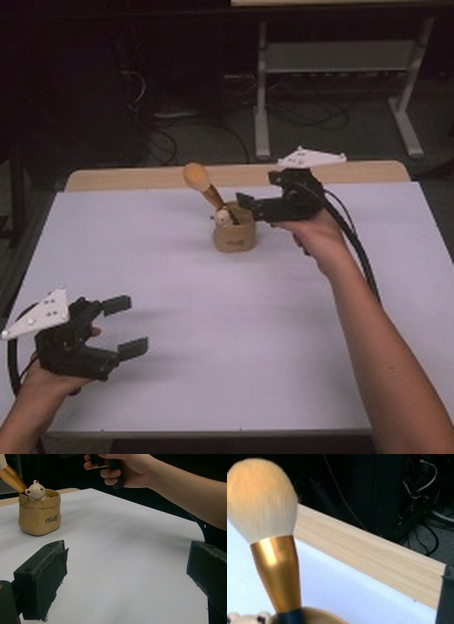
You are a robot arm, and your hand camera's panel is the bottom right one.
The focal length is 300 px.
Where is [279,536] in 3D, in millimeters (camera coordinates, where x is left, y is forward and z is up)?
(38, 181, 1)

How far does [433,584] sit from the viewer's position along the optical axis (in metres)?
0.361

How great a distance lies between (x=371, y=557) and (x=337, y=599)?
0.105 m

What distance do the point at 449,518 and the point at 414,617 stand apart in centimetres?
145.5

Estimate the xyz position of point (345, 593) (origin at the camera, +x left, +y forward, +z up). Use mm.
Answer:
(-5, 317, -57)

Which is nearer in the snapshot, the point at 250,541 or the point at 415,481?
the point at 250,541

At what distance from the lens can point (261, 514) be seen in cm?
17.4

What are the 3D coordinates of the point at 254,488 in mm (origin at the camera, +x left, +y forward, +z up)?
(50, 173, 30)

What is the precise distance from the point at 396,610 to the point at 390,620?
0.048ft

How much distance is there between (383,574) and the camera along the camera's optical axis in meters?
0.372

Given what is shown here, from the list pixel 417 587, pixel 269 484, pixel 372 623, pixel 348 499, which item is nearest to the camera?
pixel 269 484

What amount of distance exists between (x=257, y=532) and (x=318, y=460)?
1.204 meters

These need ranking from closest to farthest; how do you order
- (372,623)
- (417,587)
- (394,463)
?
(372,623) → (417,587) → (394,463)

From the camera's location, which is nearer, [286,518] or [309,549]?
[286,518]

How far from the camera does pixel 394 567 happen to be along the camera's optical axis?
1.256 feet

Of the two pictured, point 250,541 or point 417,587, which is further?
point 417,587

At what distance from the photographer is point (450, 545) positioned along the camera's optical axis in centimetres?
154.6

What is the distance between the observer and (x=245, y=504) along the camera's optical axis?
0.171 metres

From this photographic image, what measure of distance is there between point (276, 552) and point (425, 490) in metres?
1.447

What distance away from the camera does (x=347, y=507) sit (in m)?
1.430

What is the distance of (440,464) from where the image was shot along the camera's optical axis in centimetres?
157.9

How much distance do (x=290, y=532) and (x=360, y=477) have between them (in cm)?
119.7

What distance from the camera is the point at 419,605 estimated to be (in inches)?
12.13
